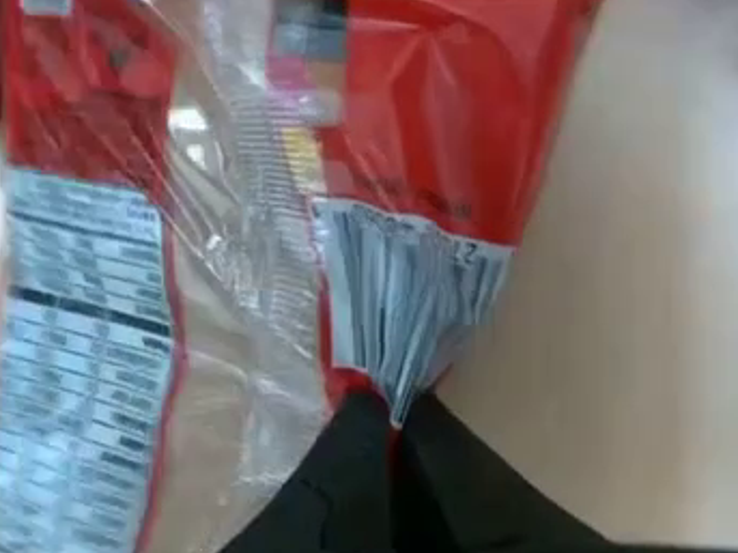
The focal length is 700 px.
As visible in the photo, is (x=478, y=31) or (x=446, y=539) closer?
(x=446, y=539)

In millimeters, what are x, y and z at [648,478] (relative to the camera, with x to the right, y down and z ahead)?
(43, 32, 112)

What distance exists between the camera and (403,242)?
0.349ft

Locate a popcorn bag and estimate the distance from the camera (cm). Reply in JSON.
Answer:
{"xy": [418, 108], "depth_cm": 10.7}

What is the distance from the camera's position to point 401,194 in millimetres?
107

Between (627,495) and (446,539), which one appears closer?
(446,539)

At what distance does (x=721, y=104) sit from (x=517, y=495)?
70 mm

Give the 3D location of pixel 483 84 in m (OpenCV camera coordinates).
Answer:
(0.017, -0.028, 0.106)

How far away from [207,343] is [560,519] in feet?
0.248

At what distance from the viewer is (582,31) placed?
0.110 meters

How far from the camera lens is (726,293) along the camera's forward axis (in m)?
0.109

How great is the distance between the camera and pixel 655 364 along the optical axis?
111 mm

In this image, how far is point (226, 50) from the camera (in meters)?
0.116

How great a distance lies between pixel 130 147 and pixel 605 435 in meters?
0.094

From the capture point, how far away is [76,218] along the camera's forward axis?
0.127 meters

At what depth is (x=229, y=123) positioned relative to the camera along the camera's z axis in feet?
0.384

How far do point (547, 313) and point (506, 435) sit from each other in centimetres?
2.2
